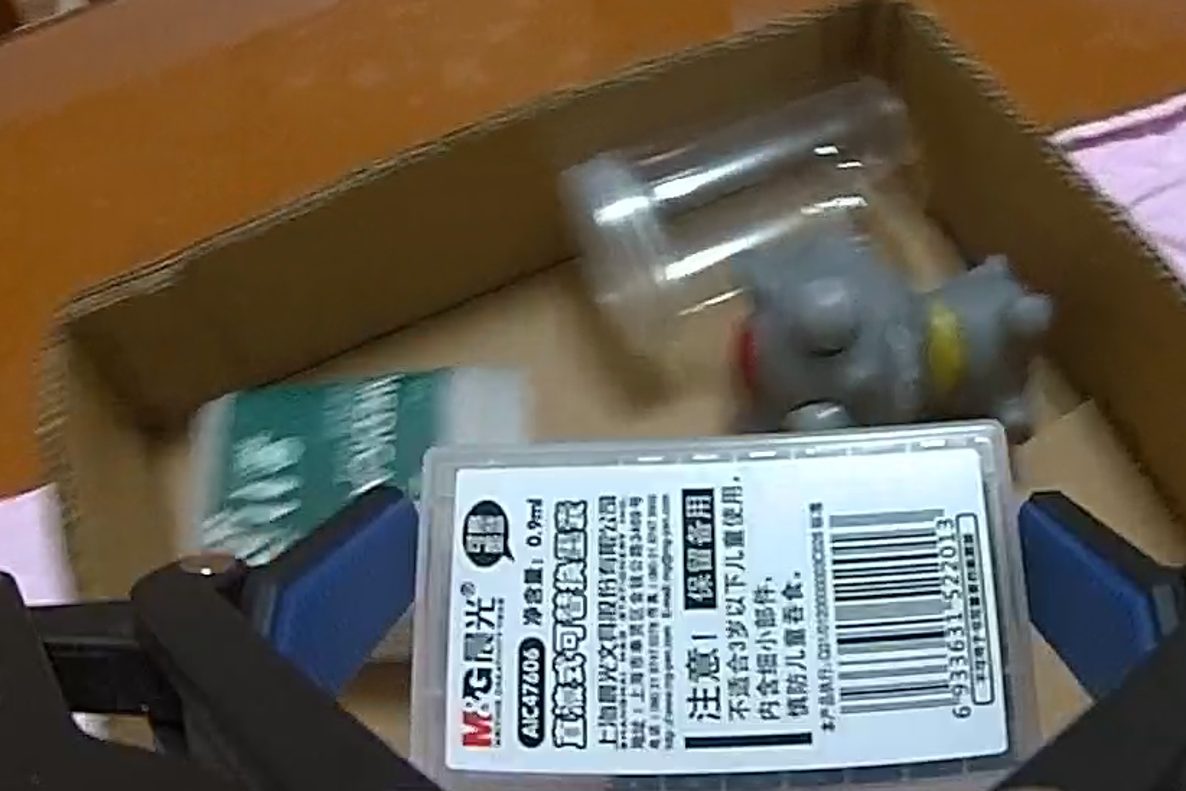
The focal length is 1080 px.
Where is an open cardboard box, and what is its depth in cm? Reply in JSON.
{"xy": [1163, 276], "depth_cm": 23.2}
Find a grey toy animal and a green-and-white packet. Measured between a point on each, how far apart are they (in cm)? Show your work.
Grey toy animal: pixel (875, 348), depth ~ 23.8 cm
Green-and-white packet: pixel (329, 435), depth ~ 22.7 cm
Offset in the image plane ~ 12.3 cm
Depth offset = 23.8 - 22.7 = 1.1 cm
Total distance = sqrt(offset in the image plane**2 + depth offset**2) = sqrt(12.3**2 + 1.1**2) = 12.3 cm
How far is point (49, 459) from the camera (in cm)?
20.5
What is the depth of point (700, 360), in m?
0.29
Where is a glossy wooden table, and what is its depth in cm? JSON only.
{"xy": [228, 31], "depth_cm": 40.9}
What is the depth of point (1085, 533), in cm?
12.4
